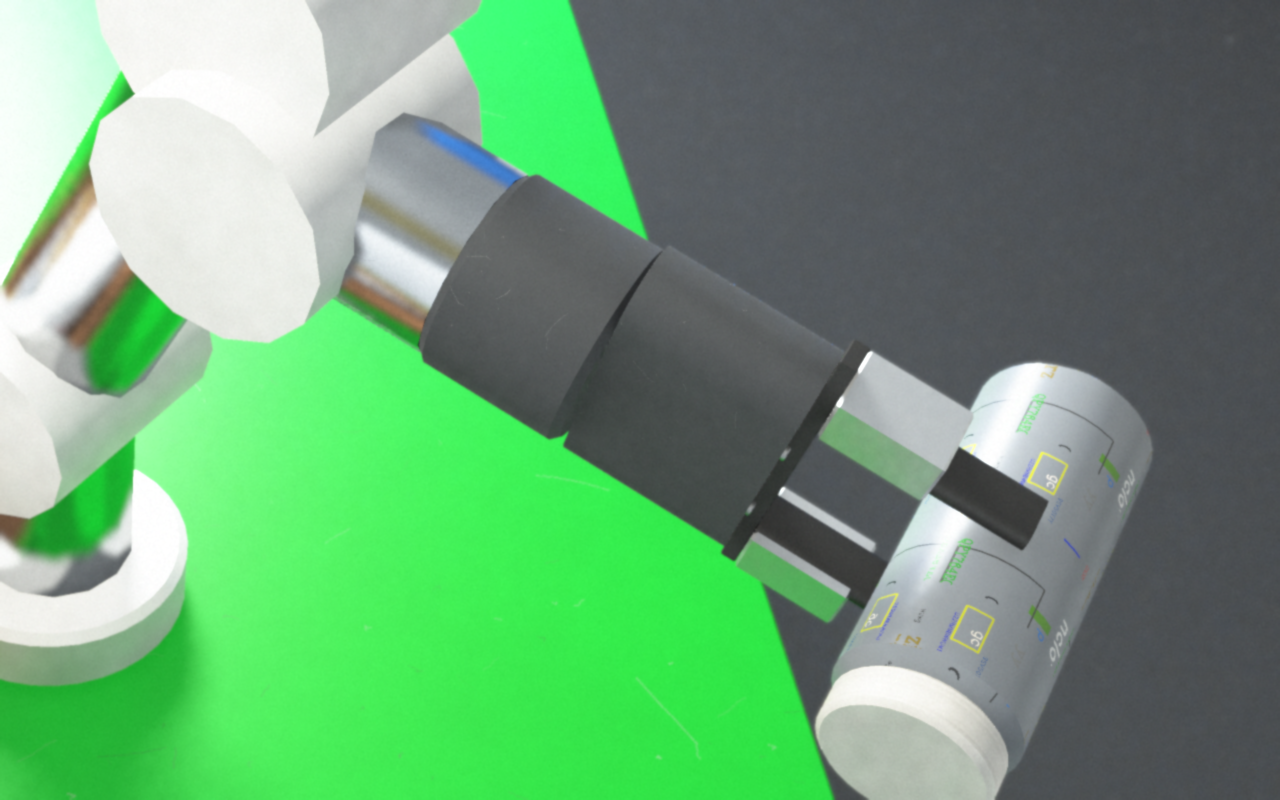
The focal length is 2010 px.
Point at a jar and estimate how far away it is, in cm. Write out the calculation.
Position in the image: (984, 600)
Opposite edges: (896, 550), (1077, 630)
Apparent size = sqrt((1077 - 896)**2 + (630 - 550)**2) = 198 px
True size ~ 6.0 cm
Depth = focal length * true size / apparent size = 2010 * 6.0 / 198 = 60.9 cm
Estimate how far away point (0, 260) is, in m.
1.057
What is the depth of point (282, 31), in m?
0.585
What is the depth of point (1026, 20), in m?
2.791
